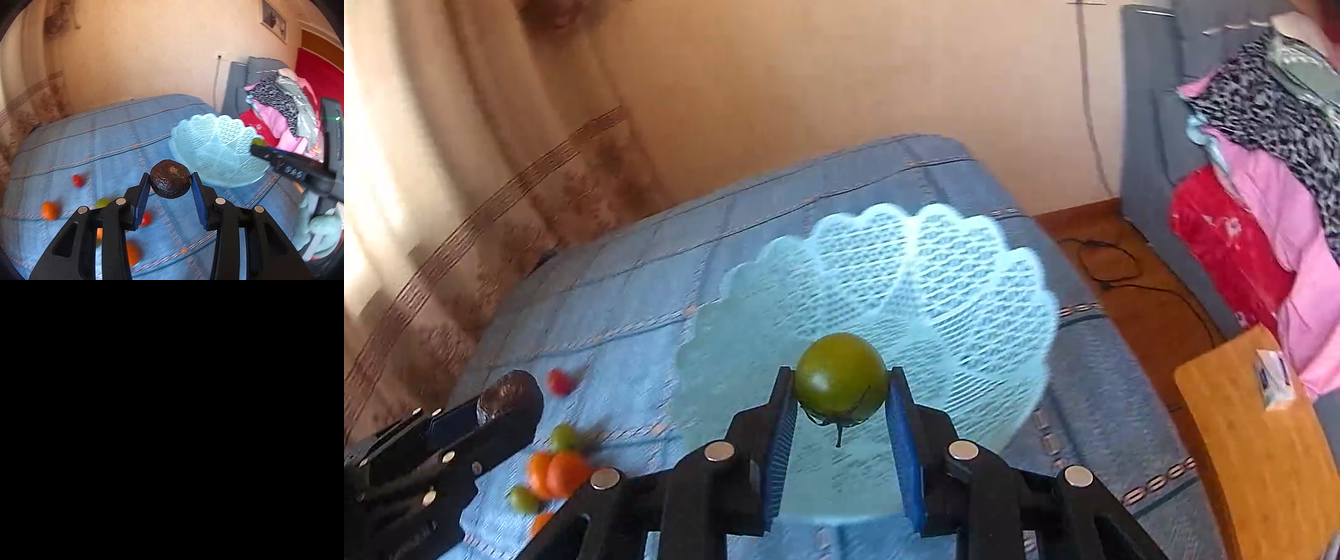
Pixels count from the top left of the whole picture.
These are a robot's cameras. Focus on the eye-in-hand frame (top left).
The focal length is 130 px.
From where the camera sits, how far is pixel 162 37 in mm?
869

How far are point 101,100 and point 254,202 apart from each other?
4.043 feet

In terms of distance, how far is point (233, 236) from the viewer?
46 millimetres

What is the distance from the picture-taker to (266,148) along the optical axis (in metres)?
0.153

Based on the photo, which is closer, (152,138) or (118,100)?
(152,138)

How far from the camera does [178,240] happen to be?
0.169 meters

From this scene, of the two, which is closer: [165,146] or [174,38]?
[165,146]

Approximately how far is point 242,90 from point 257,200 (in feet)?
4.694

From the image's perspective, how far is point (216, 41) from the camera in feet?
3.370

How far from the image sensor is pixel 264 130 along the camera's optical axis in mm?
1116

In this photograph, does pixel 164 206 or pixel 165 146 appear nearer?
pixel 164 206

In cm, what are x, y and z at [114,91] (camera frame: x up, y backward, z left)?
(44.6, -102.5, 49.5)

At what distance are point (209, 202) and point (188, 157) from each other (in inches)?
8.43

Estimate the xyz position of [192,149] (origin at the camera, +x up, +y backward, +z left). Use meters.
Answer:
(-0.017, -0.312, -0.051)

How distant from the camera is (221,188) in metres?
0.239

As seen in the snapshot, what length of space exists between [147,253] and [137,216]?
15.1 centimetres

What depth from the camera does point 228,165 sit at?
0.274 metres
